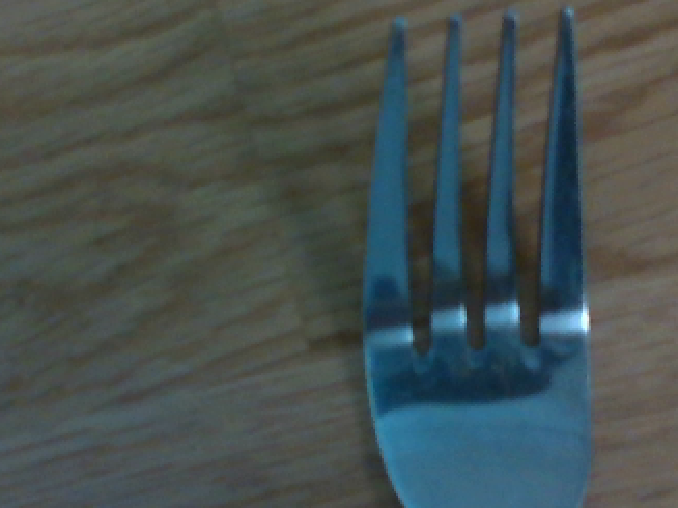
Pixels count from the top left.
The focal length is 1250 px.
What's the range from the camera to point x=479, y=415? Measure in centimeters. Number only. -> 14.6
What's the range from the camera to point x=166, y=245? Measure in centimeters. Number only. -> 14.9
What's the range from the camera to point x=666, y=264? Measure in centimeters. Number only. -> 15.5
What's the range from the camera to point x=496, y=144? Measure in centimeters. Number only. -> 15.3
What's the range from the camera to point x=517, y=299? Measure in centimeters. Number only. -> 14.9
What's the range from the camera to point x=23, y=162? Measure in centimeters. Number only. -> 14.9
